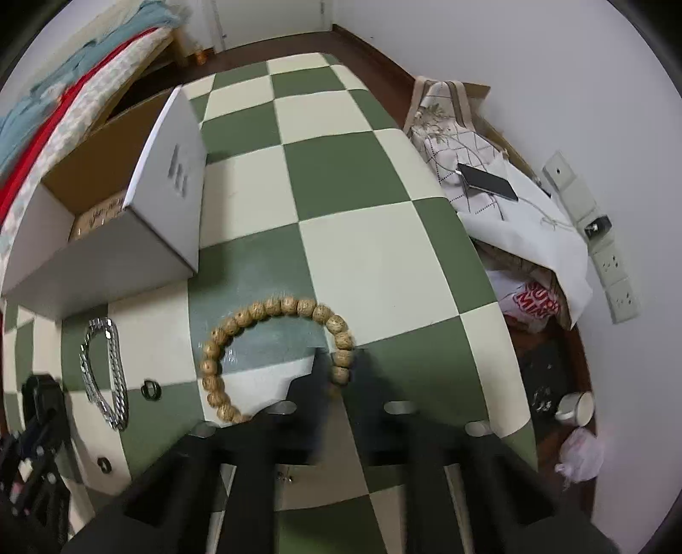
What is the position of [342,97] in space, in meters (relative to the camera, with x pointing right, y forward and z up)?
(0.003, 0.210, 0.190)

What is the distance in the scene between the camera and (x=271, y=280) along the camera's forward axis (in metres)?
0.144

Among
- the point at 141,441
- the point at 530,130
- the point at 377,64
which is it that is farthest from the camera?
the point at 377,64

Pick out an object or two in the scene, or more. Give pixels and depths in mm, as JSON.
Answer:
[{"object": "table", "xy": [362, 179], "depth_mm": 170}]

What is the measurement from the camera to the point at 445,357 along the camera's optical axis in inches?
5.16

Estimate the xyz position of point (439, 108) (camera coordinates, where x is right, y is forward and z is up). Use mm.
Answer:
(250, 508, 451)

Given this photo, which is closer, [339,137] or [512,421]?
[512,421]

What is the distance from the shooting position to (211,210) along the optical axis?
16.1 centimetres

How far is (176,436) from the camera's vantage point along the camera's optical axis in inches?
4.38

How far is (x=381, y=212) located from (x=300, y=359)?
10.2 cm

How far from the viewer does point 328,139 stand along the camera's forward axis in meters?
0.185

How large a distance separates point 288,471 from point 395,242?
142 mm

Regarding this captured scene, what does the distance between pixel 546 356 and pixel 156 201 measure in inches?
31.94

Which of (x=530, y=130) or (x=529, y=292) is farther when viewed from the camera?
(x=530, y=130)

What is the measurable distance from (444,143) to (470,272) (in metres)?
0.527

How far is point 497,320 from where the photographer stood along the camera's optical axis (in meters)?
0.138

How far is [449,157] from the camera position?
50.0cm

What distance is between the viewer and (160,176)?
102 millimetres
